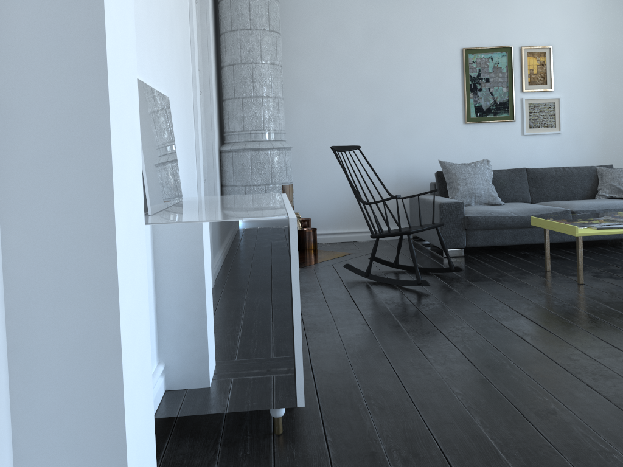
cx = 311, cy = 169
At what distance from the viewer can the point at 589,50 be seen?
19.4 feet

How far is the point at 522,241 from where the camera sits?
4.69 meters

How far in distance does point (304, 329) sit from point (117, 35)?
2220 millimetres

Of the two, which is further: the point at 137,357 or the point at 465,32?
the point at 465,32

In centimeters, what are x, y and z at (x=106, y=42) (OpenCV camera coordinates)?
(-37, -23, 97)

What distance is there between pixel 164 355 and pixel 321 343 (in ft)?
3.66

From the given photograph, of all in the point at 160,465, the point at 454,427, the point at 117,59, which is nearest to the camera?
the point at 117,59

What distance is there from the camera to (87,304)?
0.97m

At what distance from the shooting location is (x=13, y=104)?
952mm

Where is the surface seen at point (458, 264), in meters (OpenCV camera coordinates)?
(1.20, 0.77, 4.36)

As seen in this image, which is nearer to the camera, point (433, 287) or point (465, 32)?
point (433, 287)

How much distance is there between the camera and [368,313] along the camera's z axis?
3114mm

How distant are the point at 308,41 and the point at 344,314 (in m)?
3.38

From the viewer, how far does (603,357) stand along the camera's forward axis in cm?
232

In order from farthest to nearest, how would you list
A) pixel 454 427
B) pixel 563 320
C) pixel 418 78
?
pixel 418 78 > pixel 563 320 > pixel 454 427

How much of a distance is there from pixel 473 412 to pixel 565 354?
0.74 meters

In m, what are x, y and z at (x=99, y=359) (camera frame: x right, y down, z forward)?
(-0.38, 0.34, 0.97)

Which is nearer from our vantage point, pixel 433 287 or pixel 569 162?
pixel 433 287

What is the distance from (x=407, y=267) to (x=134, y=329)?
334cm

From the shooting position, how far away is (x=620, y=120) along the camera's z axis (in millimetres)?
5945

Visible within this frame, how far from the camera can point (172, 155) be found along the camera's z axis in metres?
2.49

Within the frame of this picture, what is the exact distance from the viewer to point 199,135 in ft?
11.6

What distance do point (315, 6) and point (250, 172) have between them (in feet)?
6.46
